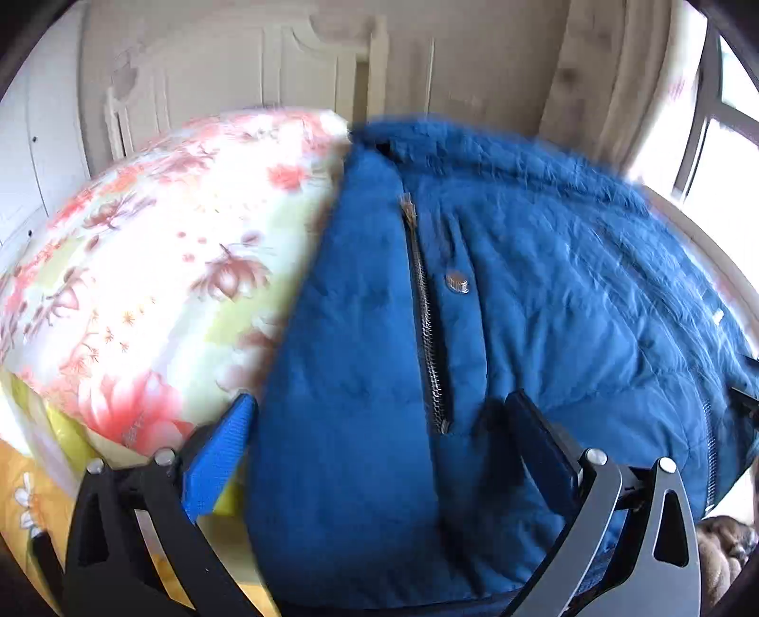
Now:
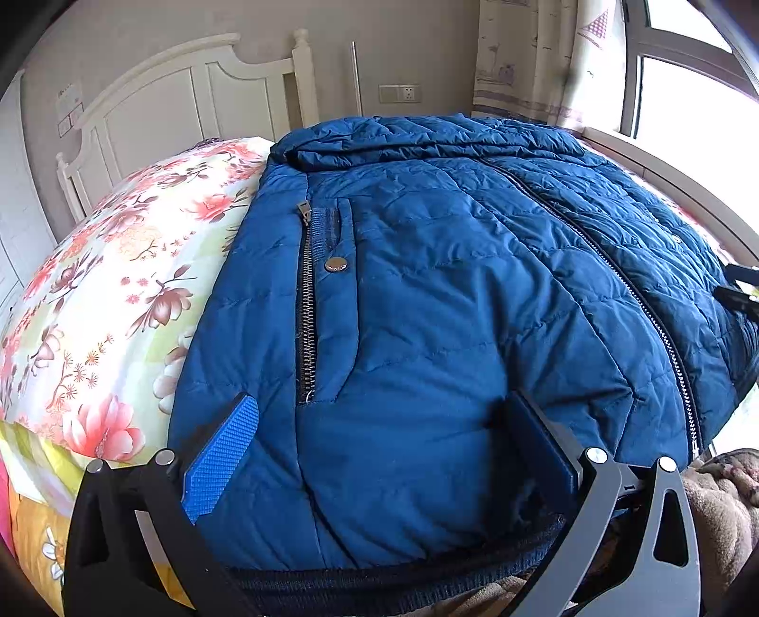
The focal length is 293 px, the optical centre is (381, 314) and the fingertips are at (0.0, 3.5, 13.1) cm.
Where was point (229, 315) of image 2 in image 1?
[338, 309]
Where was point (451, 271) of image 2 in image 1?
[566, 318]
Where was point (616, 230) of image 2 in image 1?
[677, 306]
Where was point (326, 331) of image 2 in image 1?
[458, 356]
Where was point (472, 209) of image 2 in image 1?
[570, 258]
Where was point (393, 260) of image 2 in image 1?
[514, 293]
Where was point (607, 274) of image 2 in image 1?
[674, 348]
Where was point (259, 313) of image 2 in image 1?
[379, 316]
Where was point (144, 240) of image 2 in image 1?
[207, 193]
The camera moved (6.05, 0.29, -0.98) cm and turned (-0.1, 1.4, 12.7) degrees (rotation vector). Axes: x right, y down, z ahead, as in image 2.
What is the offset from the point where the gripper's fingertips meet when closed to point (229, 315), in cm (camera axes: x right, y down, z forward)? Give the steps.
Same point in image 1: (338, 309)
Lens distortion: too large to triangulate
Estimated depth ~ 14.6 cm
Right of the camera ~ -8.4 cm
Down from the camera ~ 0.1 cm
From the fingertips = (right, down, depth) - fingertips = (-8.4, 0.1, 14.6) - (0.0, 3.5, 13.1) = (-8.4, -3.4, 1.5) cm
Between the fingers? no
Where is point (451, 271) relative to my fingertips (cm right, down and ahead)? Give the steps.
Same point in image 1: (566, 318)
Lens distortion: too large to triangulate
Estimated depth ~ 15.4 cm
Right of the camera = (x - centre x) * depth / focal length = (451 - 381) * 15.4 / 293 = 3.7 cm
Down from the camera = (y - centre y) * depth / focal length = (271 - 314) * 15.4 / 293 = -2.3 cm
From the fingertips = (right, down, depth) - fingertips = (3.7, -2.3, 15.4) - (0.0, 3.5, 13.1) = (3.7, -5.8, 2.3) cm
Between the fingers? no
